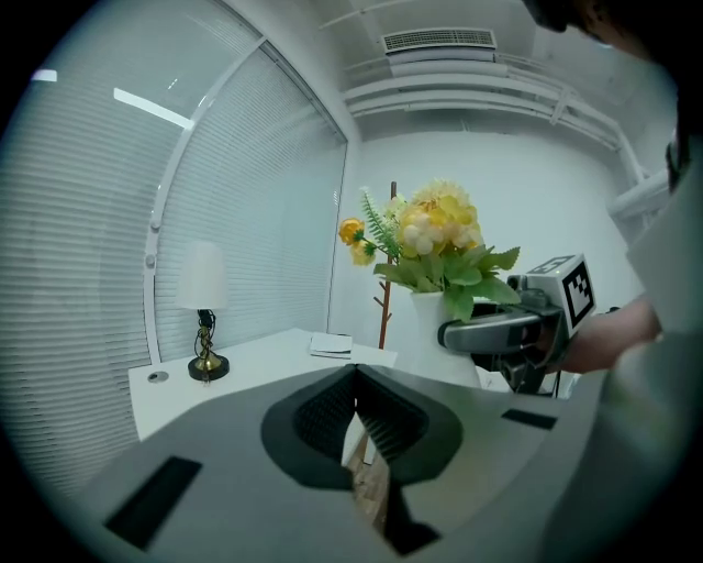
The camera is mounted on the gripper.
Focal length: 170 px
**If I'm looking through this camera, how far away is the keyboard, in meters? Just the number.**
Not in view

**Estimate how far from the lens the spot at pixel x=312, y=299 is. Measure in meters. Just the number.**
1.083

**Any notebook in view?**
Yep

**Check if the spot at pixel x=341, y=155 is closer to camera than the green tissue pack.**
Can't see any green tissue pack

